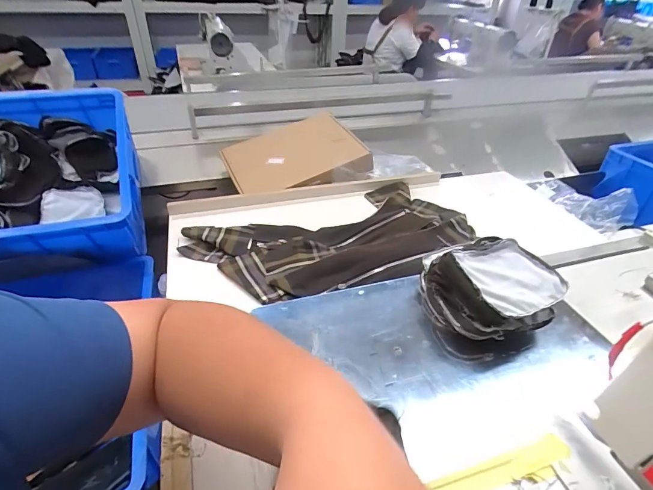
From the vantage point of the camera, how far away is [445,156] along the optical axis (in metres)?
1.203

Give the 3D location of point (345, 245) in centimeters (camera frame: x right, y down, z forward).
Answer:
(3.3, 0.0, 64.9)

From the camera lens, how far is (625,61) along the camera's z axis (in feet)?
5.964

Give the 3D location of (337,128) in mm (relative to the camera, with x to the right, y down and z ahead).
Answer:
(29, -317, 1011)

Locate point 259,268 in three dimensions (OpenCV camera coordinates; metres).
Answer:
(-0.110, 0.038, 0.608)

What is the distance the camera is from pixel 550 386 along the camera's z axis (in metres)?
0.439

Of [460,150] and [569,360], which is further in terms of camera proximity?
[460,150]

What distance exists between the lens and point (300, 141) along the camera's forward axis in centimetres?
109.8

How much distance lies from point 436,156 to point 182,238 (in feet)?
2.795

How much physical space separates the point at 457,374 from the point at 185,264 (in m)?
0.461

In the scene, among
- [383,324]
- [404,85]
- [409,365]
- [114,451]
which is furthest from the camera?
[404,85]

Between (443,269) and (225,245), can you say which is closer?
(443,269)

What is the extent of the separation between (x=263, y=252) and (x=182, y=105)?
2.318ft

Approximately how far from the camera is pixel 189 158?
3.427 ft

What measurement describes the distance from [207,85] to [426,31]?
1.374 metres

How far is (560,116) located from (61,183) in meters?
1.509

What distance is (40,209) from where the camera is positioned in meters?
0.782

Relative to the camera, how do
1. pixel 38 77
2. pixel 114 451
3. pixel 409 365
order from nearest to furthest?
pixel 409 365, pixel 114 451, pixel 38 77

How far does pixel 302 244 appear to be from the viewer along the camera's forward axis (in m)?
0.638

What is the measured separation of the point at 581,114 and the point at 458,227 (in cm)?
99.4

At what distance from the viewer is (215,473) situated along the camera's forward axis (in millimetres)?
373

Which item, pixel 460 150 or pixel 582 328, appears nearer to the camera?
pixel 582 328

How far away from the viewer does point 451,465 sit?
366 mm
